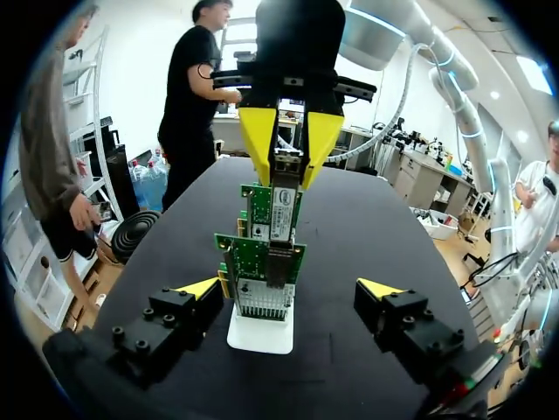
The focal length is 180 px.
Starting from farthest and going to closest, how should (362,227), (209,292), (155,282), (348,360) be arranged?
(362,227)
(155,282)
(348,360)
(209,292)

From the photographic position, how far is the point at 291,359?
16.8 cm

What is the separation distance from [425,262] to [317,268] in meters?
0.266

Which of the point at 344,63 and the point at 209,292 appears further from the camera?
the point at 344,63

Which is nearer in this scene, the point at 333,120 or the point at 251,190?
the point at 333,120

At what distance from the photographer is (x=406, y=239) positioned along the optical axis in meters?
0.383

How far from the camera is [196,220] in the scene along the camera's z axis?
355 millimetres

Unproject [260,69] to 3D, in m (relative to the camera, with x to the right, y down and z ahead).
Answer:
(-0.024, -0.129, 0.126)

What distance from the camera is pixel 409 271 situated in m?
0.297

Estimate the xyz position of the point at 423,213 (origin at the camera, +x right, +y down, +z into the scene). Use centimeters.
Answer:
(151.3, -1.0, 165.5)

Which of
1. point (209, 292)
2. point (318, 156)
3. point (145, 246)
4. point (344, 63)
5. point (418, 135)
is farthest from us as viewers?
point (344, 63)

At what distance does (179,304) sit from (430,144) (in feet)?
10.782

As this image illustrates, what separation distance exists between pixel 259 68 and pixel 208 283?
0.573 ft

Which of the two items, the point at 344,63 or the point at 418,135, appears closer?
the point at 418,135

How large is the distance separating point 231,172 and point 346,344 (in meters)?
0.550

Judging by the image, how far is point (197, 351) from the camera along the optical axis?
0.155 m

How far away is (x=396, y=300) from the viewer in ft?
0.213

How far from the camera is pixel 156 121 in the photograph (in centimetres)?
174.9

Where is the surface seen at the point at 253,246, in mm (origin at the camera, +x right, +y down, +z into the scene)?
(-24, 23, 128)

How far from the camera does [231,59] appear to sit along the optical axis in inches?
87.85

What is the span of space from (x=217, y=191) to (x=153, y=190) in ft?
4.699

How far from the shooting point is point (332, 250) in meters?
0.333

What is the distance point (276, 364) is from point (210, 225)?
281 mm
